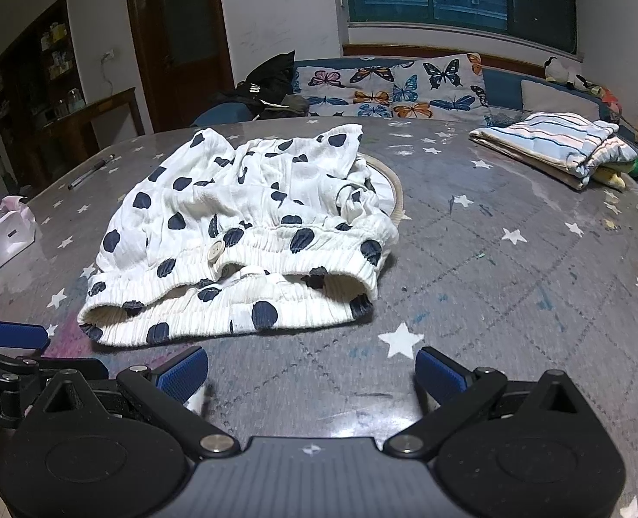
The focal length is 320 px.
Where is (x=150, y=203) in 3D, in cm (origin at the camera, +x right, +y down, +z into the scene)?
(-14.7, -5.0, 25.2)

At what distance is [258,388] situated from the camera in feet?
0.502

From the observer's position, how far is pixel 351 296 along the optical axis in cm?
19.1

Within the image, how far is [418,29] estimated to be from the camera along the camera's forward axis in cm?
190.5

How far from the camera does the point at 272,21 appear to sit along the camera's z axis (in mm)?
1688

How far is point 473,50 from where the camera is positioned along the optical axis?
73.24 inches

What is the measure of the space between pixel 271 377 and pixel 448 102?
1.854 meters

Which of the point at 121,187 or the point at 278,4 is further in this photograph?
the point at 278,4

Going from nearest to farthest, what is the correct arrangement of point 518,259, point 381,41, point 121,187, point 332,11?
point 518,259 → point 121,187 → point 332,11 → point 381,41

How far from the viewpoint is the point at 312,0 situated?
1564mm

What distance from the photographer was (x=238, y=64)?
1910 mm

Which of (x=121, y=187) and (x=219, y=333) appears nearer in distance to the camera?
(x=219, y=333)

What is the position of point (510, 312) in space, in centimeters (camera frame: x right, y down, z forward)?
(12.1, 3.3, 17.6)

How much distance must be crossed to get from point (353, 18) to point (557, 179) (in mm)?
2538

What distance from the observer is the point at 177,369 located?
0.101 m

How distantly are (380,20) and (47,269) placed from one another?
2.759 metres

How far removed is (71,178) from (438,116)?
1726 millimetres
